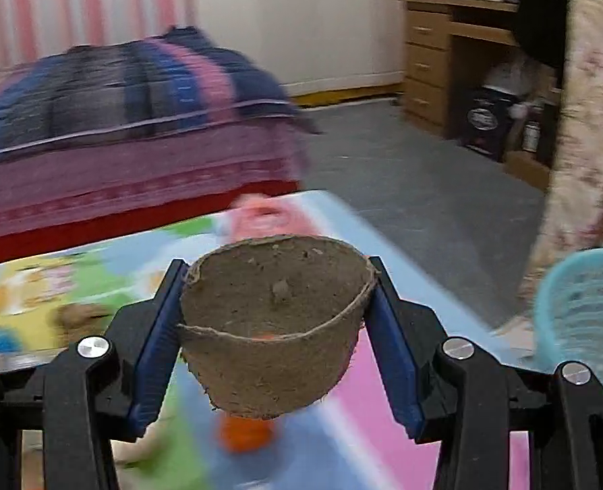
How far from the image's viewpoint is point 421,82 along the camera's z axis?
2088 millimetres

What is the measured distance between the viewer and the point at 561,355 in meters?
0.291

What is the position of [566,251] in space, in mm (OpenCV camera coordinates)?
(600, 42, 813)

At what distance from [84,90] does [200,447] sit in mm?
1114

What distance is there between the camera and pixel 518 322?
986mm

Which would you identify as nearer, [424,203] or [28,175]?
[28,175]

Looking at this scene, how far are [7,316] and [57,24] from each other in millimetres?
2800

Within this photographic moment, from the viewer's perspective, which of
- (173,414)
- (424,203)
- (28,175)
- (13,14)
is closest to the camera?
(173,414)

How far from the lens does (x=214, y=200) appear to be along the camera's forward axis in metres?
1.176

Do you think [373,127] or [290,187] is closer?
[290,187]

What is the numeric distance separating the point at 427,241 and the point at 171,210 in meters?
0.805

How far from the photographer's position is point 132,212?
1.102 m

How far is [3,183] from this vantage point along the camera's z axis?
91.4 cm

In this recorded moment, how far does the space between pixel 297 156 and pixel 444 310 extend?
2.802 ft

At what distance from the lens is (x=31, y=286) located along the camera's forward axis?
0.393 m

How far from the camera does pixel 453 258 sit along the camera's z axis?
1247 mm

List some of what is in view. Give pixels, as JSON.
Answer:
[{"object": "brown paper-pulp cup", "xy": [278, 328]}]

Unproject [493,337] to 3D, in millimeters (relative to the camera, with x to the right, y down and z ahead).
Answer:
(173, 90, 346)
